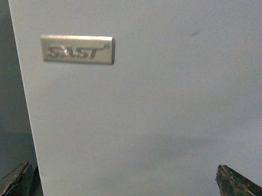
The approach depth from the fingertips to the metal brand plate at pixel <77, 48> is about 5.9 inches.
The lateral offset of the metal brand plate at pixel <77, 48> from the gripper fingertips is 1.3 inches to the left.
